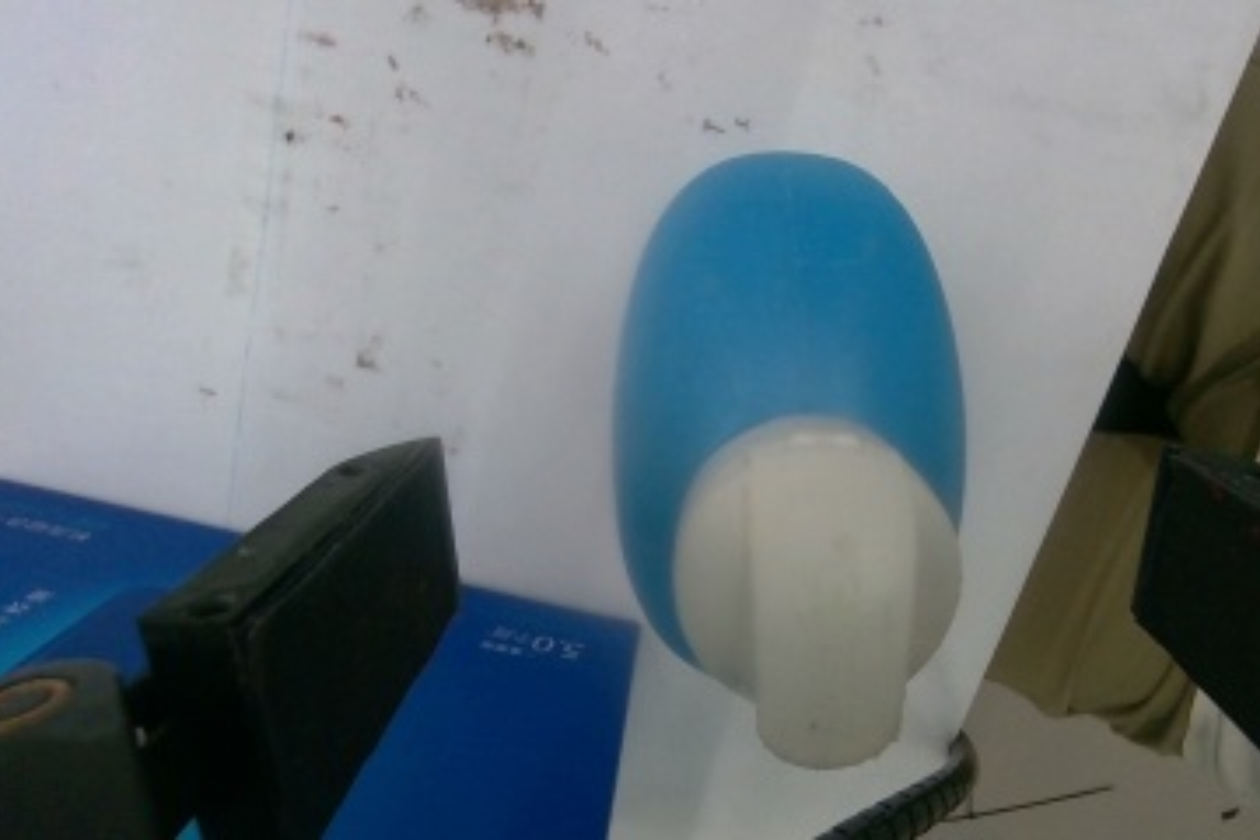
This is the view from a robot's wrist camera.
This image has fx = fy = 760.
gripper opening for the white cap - 31 mm.
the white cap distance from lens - 77 mm.
